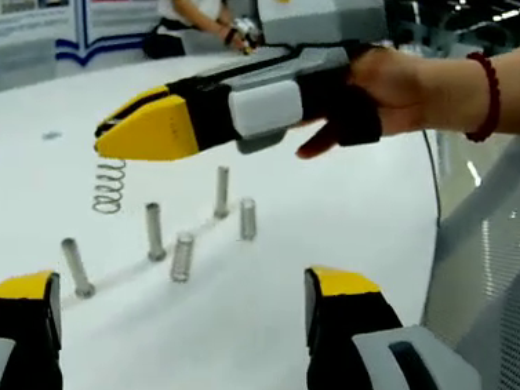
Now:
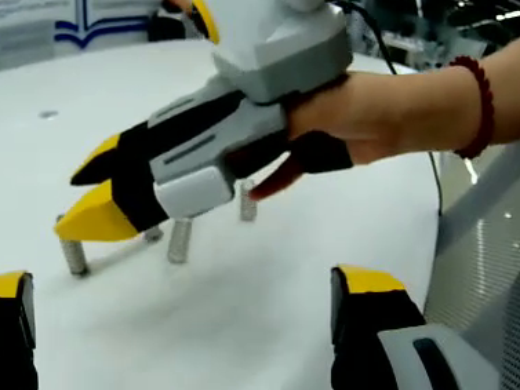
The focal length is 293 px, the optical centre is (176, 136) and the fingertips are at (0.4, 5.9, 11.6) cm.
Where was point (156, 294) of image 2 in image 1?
[160, 311]
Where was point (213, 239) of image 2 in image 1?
[215, 257]
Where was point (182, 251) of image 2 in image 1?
[184, 270]
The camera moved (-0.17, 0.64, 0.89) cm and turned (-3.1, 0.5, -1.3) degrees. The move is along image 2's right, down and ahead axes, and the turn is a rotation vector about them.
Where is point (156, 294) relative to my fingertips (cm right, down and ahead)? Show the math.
Match in image 1: (160, 311)
Lens distortion: too large to triangulate
Depth by eye ≈ 19.3 cm
Right of the camera ≈ -1.5 cm
Down from the camera ≈ 11.6 cm
From the fingertips = (right, down, depth) - fingertips = (-1.5, 11.6, 19.3) - (0.4, 5.9, 11.6) = (-1.9, 5.7, 7.7) cm
If I closed now, would that point be between the fingertips? no
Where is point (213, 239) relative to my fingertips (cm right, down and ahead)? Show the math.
Match in image 1: (215, 257)
Lens distortion: small
Corrected for the turn = (215, 257) rotated by (3.1, -0.5, 1.3) degrees = (209, 240)
Shift in x = 209 - 213 = -4 px, too small to triangulate
Depth by eye ≈ 24.6 cm
Right of the camera ≈ 3.2 cm
Down from the camera ≈ 9.1 cm
From the fingertips = (right, down, depth) - fingertips = (3.2, 9.1, 24.6) - (0.4, 5.9, 11.6) = (2.8, 3.2, 13.0) cm
If I closed now, would that point be between the fingertips? no
